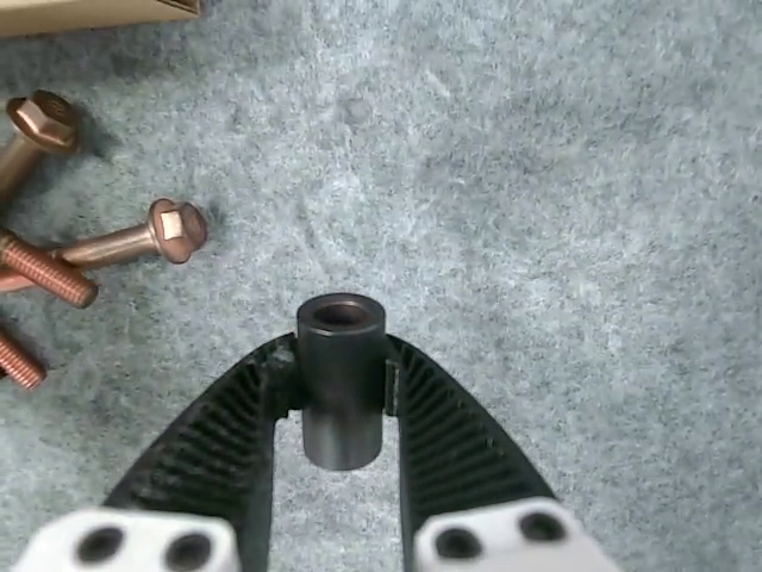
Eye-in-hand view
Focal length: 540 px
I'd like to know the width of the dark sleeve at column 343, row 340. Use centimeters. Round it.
around 2 centimeters

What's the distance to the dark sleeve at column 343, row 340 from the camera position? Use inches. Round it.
around 5 inches

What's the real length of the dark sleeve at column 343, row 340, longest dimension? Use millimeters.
around 43 millimeters

